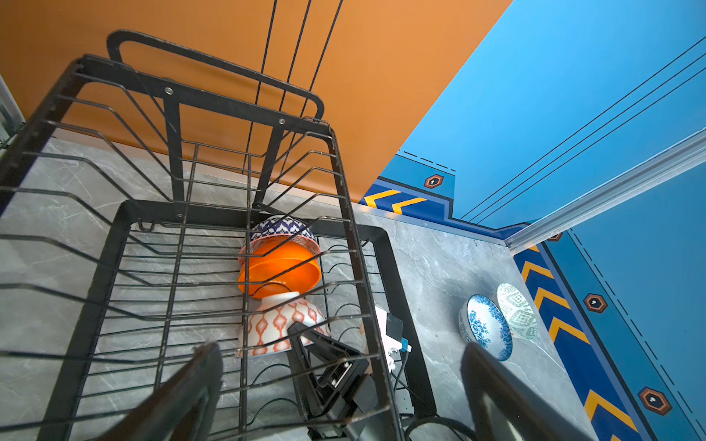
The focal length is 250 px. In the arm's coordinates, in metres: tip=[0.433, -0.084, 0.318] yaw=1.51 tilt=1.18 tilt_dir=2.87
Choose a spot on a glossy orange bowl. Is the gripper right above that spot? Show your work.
Glossy orange bowl: at (300, 279)
Where the gripper would land: (234, 404)
Gap right in the picture ≈ 0.049 m
Gap up in the picture ≈ 0.139 m
Picture right, in the arm's axes = (cos(yaw), sin(yaw)) = (cos(1.51), sin(1.51)) = (0.061, 0.998)
Picture up, in the arm's axes = (-sin(yaw), cos(yaw)) = (-0.998, 0.061)
Move = gap right * picture right + gap up * picture up = 0.049 * (0.061, 0.998) + 0.139 * (-0.998, 0.061) = (-0.136, 0.057) m
Goal = tip + move = (0.433, -0.084) + (-0.136, 0.057) = (0.297, -0.027) m
Length of the move = sqrt((-0.136)^2 + 0.057^2) = 0.147 m
Lined up (within 0.02 m)? 0.147 >= 0.02, so no
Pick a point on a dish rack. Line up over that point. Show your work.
Dish rack: at (138, 232)
Where the gripper would land: (234, 404)
Gap right in the picture ≈ -0.179 m
Gap up in the picture ≈ 0.188 m
Picture right, in the arm's axes = (cos(yaw), sin(yaw)) = (cos(1.51), sin(1.51)) = (0.061, 0.998)
Picture up, in the arm's axes = (-sin(yaw), cos(yaw)) = (-0.998, 0.061)
Move = gap right * picture right + gap up * picture up = -0.179 * (0.061, 0.998) + 0.188 * (-0.998, 0.061) = (-0.199, -0.167) m
Goal = tip + move = (0.433, -0.084) + (-0.199, -0.167) = (0.234, -0.251) m
Length of the move = sqrt((-0.199)^2 + (-0.167)^2) = 0.260 m
Lined up before moving (within 0.02 m)? 0.260 >= 0.02, so no
